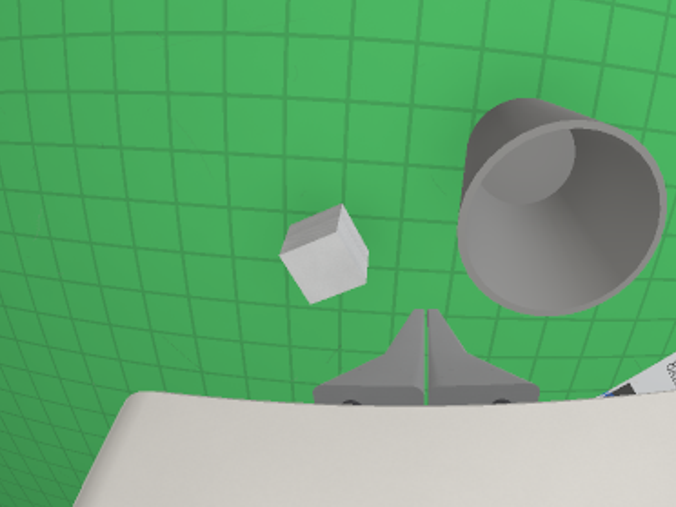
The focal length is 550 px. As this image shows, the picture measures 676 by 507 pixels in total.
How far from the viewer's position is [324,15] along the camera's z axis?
0.746 ft

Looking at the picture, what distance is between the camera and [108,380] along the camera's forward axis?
36.1cm

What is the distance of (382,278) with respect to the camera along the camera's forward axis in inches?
11.59

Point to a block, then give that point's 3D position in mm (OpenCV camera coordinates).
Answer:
(326,255), at (-5, 1, 254)

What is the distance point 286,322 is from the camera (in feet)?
1.036

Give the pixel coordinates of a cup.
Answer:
(556,208)

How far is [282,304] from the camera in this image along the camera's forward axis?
30.9 centimetres

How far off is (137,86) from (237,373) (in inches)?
7.23

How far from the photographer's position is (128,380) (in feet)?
1.173

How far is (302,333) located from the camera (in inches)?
12.55

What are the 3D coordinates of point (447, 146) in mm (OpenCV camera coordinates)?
(52, -51, 253)

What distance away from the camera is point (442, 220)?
0.897 feet

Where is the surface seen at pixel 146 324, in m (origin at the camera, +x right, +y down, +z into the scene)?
(-0.120, 0.045, 0.329)
